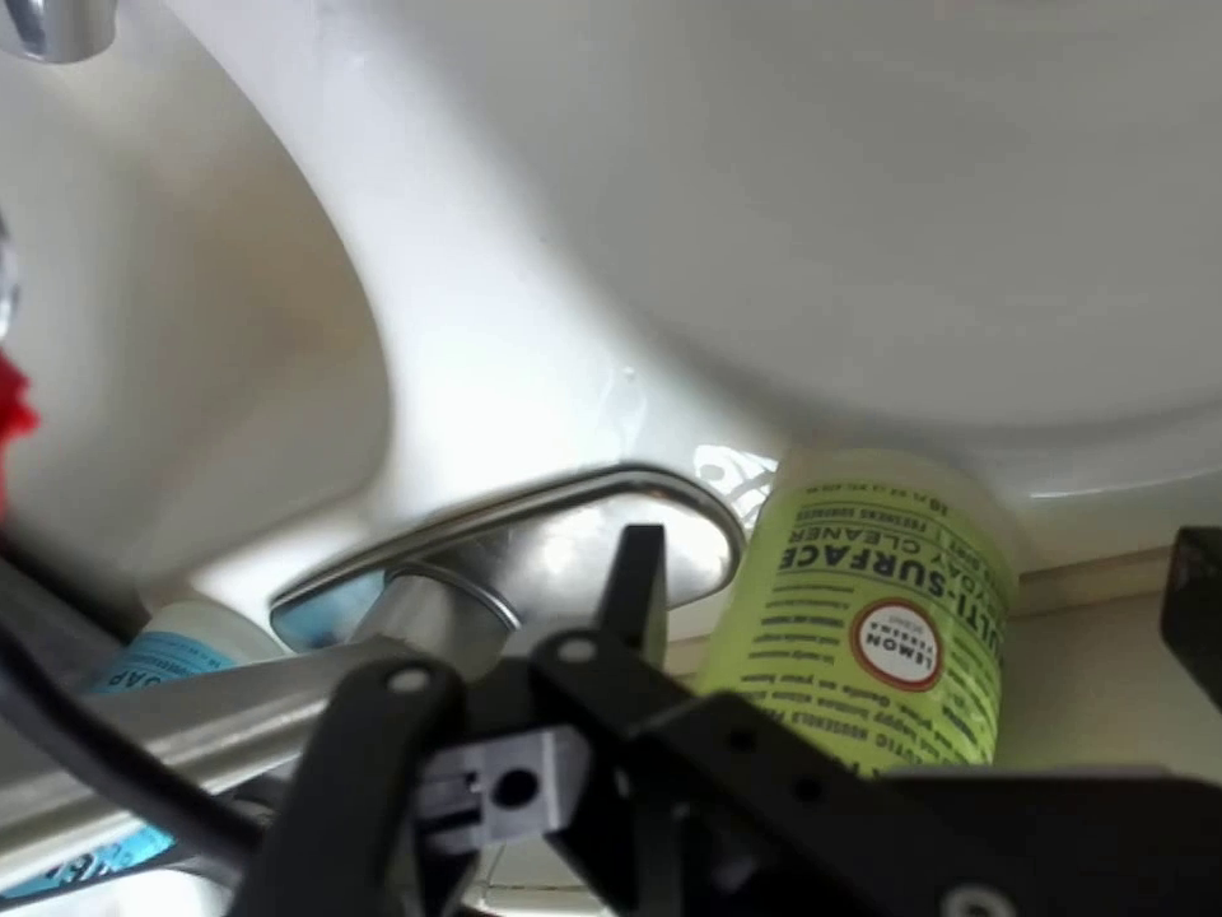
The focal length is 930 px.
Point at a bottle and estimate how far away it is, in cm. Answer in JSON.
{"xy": [858, 634], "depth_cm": 19.6}
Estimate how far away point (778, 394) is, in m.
0.237
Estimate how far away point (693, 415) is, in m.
0.249
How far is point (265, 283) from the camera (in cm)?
27.7
